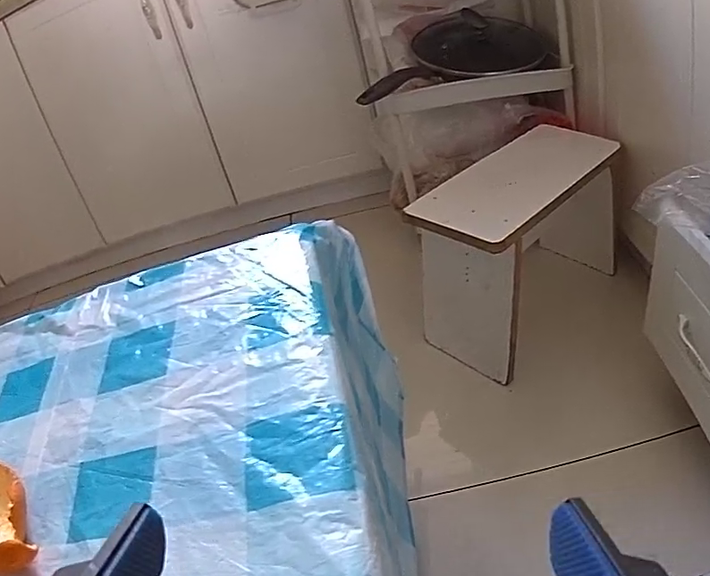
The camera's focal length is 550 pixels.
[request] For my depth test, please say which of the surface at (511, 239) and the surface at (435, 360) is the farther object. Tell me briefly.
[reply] Farther: the surface at (435, 360)
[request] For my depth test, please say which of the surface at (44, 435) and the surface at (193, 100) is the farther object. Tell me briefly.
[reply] Farther: the surface at (193, 100)
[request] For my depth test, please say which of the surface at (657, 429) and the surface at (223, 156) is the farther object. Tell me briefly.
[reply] Farther: the surface at (223, 156)
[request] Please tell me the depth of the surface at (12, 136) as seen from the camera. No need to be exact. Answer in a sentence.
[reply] It's roughly 1.10 m from the lens.
